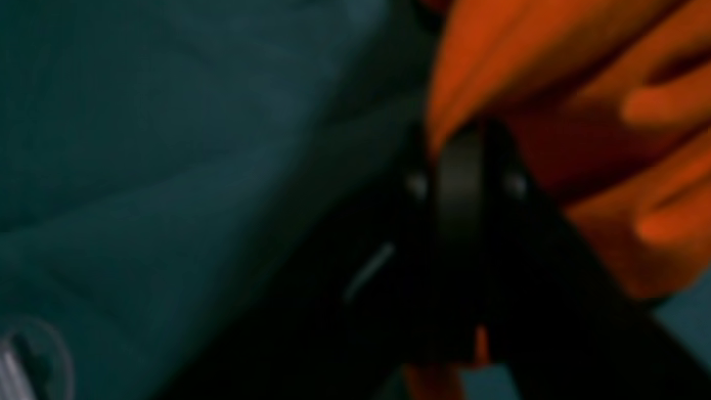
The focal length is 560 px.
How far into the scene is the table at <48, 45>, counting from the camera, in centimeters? 22.3 centimeters.
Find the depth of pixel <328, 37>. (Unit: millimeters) 186 millimeters.
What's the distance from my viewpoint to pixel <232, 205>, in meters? 0.189 meters.
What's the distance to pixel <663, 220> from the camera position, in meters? 0.134 meters.
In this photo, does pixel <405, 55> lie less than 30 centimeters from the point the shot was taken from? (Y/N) Y.
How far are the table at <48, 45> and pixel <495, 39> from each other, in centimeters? 17.7 centimeters.
